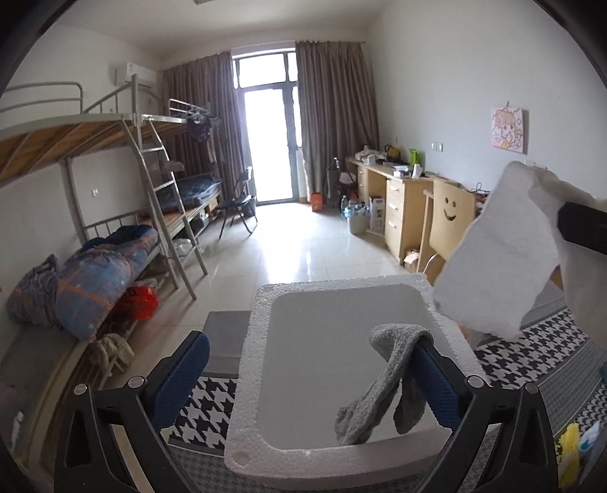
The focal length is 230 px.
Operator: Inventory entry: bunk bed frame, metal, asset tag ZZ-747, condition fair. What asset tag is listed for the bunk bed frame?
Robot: Asset tag ZZ-747
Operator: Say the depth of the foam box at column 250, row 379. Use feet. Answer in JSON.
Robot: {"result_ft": 0.5}
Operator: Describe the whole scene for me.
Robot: This is a dorm-like room with metal bunk beds along the left wall and wooden desks along the right, with a tall glass door between curtains at the back. In the foreground, a gripper holds a piece of soft cloth over a foam box that stands on a patterned surface.
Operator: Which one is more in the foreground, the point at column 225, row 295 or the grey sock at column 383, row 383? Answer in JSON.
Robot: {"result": "grey sock at column 383, row 383"}
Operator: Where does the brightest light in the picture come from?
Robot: The brightest light comes through the glass door at the far end of the room.
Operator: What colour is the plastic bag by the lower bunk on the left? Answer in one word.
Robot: Red
